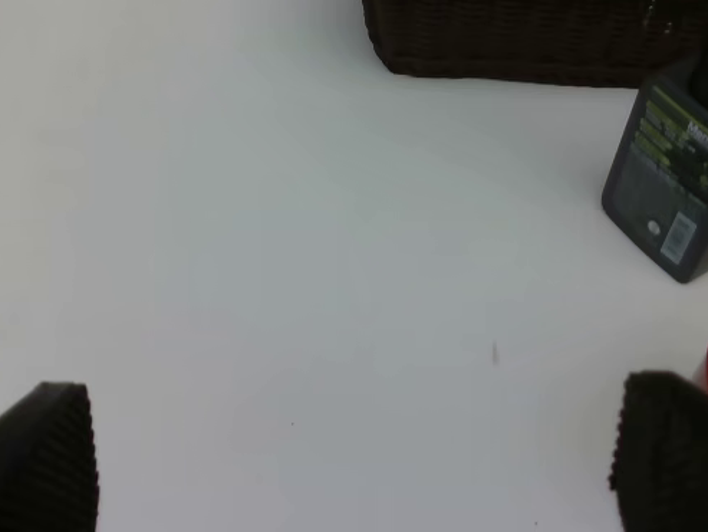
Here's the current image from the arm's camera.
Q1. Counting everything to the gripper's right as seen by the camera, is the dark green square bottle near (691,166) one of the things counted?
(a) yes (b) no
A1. (a) yes

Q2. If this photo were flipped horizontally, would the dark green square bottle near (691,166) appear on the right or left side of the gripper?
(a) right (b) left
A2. (b) left

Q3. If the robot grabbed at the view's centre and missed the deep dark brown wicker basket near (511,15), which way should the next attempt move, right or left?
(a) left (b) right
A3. (b) right

